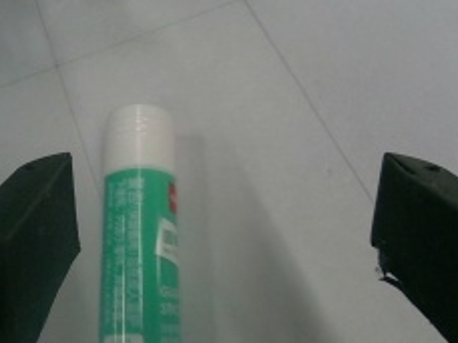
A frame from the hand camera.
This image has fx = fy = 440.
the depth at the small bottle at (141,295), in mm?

I'd say 125mm.

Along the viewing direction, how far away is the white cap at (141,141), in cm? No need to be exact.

The depth is 15cm.

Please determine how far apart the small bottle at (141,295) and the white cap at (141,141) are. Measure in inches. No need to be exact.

It comes to 2in.

